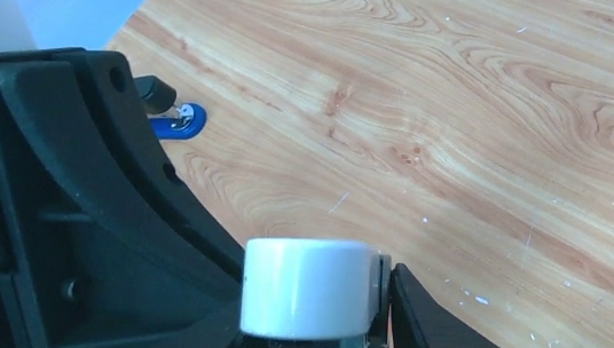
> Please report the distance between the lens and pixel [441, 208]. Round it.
approximately 0.35 metres
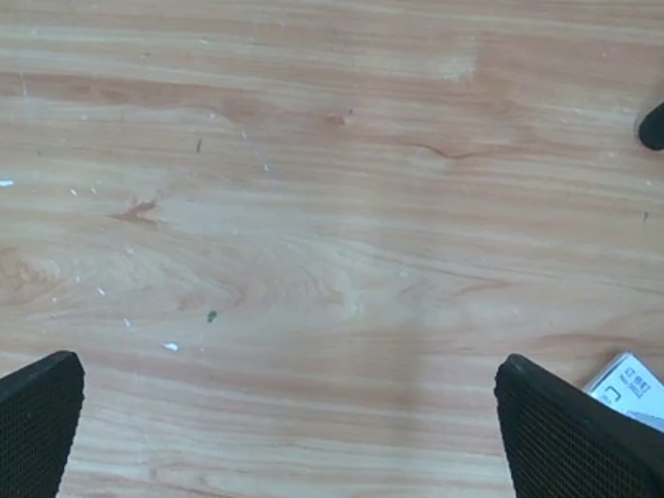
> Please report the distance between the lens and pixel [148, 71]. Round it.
approximately 0.37 metres
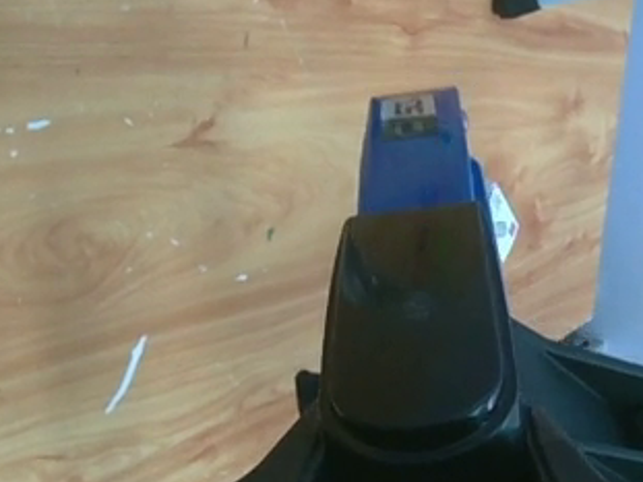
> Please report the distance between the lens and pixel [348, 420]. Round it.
approximately 0.12 metres
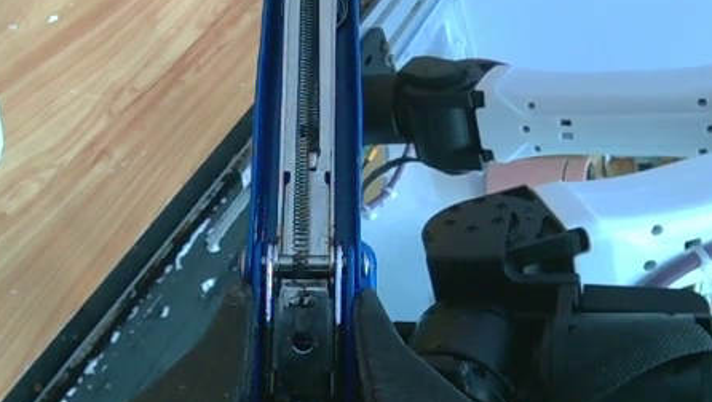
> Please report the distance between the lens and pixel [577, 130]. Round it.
approximately 0.49 metres
